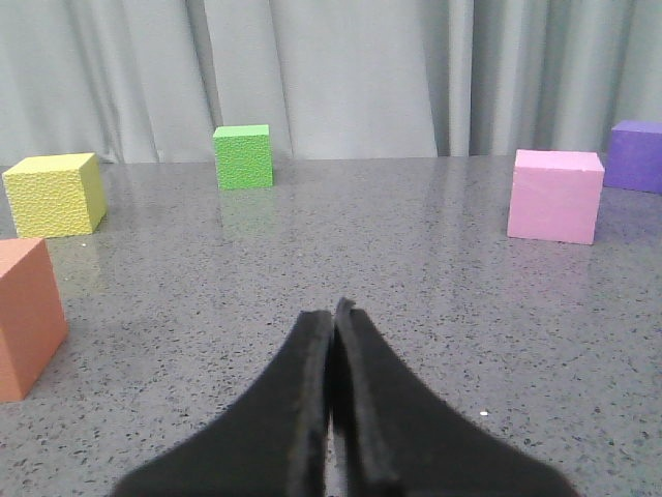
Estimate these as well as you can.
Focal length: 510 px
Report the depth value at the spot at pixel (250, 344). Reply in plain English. It's 28.6 cm away.
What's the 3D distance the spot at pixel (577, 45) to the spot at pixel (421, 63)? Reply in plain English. Best guess: 19.8 cm.
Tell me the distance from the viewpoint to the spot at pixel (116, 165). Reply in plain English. Maybe 70.4 cm.
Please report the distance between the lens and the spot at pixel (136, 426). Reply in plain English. The depth is 23.0 cm.
